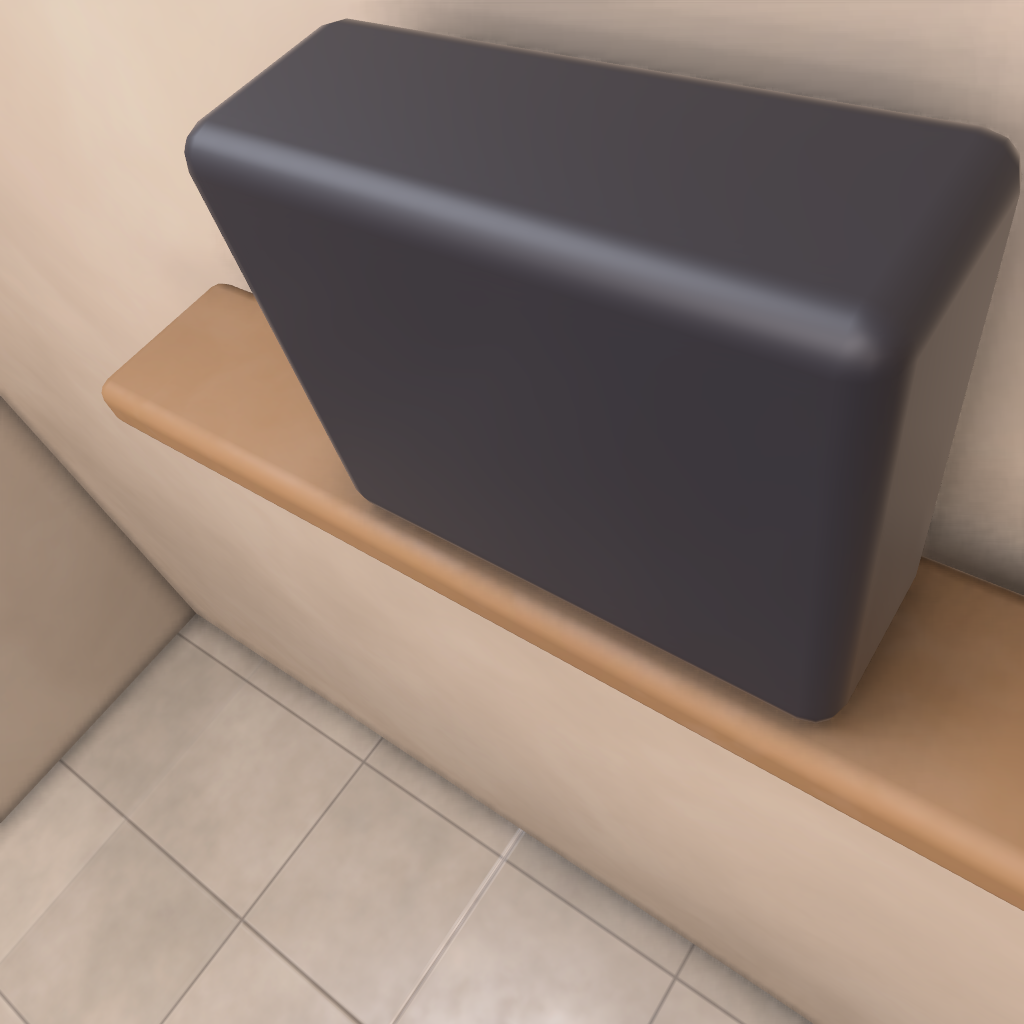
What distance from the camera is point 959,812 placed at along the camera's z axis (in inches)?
11.43

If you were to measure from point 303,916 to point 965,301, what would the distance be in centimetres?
147.3

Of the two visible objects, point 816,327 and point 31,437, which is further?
point 31,437

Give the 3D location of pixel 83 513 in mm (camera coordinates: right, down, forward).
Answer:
(-706, 2, 1541)

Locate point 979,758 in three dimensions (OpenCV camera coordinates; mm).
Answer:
(149, 79, 299)

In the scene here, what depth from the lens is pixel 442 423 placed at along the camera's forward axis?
30.1 cm

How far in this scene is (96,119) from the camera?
53.4 centimetres

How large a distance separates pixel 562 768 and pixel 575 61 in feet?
2.82

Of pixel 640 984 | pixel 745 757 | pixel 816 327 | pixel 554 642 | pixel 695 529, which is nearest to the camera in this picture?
pixel 816 327

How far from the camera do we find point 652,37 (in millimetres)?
281

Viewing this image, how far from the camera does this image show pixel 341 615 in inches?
43.28

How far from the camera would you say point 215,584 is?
4.785ft

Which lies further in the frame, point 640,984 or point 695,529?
point 640,984

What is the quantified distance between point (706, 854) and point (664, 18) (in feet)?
2.71

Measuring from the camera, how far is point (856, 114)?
0.703 ft

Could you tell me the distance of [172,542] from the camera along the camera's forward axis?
55.45 inches

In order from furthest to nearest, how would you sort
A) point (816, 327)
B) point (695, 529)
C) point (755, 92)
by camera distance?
point (695, 529) > point (755, 92) > point (816, 327)

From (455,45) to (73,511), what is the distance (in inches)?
56.74

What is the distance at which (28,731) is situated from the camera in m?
1.62

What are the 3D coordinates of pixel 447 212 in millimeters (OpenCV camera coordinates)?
(-16, -72, 226)

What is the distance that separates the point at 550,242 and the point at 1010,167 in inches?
3.92

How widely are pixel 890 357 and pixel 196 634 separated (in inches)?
70.31

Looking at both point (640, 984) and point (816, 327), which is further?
point (640, 984)
